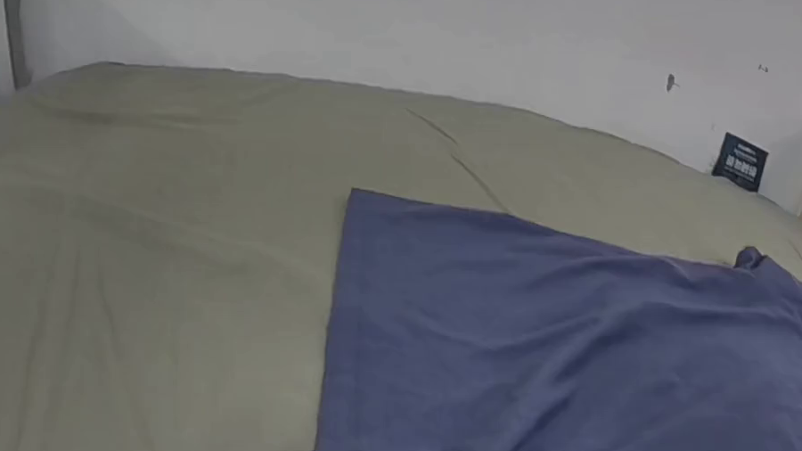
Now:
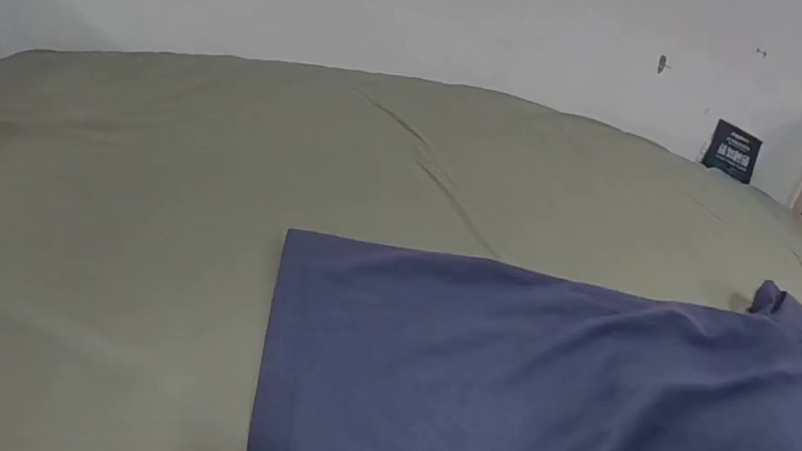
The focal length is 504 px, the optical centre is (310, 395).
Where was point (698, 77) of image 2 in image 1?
[703, 94]
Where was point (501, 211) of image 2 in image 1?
[518, 191]
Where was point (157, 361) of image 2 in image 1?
[259, 261]
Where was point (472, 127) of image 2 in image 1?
[496, 133]
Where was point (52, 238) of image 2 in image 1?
[162, 188]
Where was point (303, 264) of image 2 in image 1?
[364, 209]
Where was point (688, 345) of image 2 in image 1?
[673, 284]
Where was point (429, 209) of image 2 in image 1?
[459, 185]
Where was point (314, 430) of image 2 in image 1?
[379, 303]
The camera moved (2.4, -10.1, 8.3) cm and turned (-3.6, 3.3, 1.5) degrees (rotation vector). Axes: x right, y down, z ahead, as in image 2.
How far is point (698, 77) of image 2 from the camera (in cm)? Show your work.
In image 1: (703, 94)
Lens distortion: too large to triangulate
Depth by eye ≈ 76.3 cm
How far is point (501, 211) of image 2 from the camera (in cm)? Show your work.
In image 1: (518, 191)
Lens distortion: too large to triangulate
Depth by eye ≈ 43.8 cm
